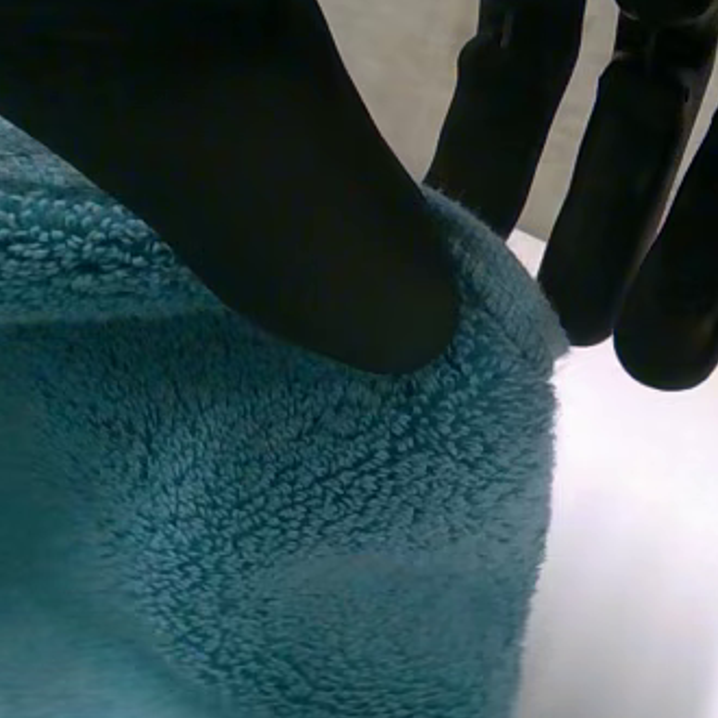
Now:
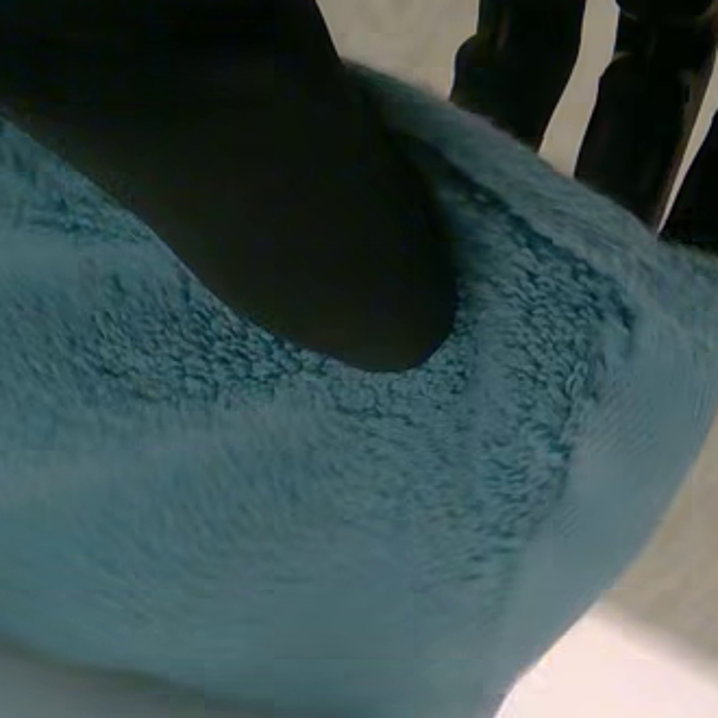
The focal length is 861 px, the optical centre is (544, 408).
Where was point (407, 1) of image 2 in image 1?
out of view
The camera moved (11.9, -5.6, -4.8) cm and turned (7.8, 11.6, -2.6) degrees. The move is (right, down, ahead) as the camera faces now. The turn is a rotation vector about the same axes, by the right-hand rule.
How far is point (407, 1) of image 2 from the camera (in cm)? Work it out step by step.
Same point in image 1: out of view, so can't triangulate
Estimated depth ≈ 62.8 cm
